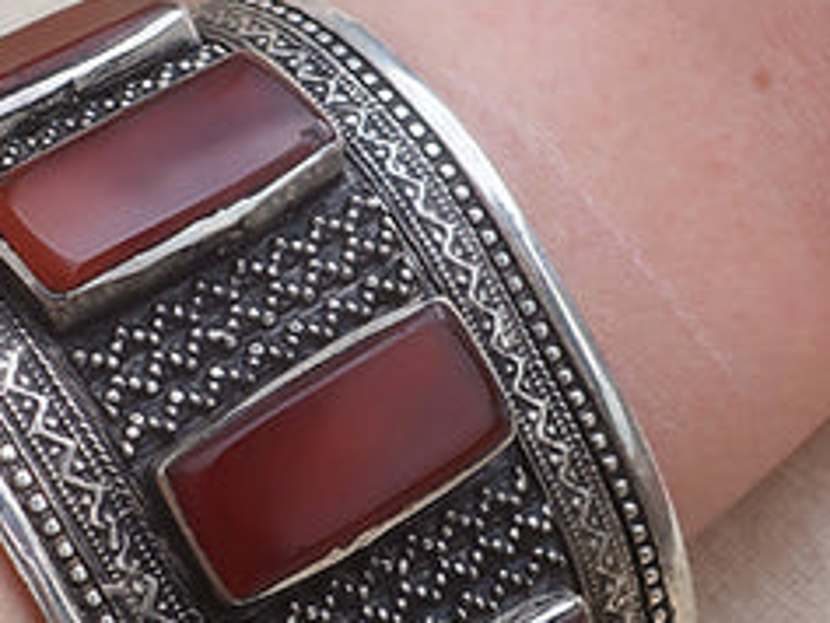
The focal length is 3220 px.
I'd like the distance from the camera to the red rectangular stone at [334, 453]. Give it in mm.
233 mm
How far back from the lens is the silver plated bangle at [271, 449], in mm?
231 mm
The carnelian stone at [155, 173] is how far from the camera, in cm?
23.8 cm
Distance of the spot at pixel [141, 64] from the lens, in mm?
247 mm
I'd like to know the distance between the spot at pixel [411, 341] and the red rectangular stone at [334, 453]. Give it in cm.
1.0 cm
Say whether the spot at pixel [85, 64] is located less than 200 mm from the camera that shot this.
no
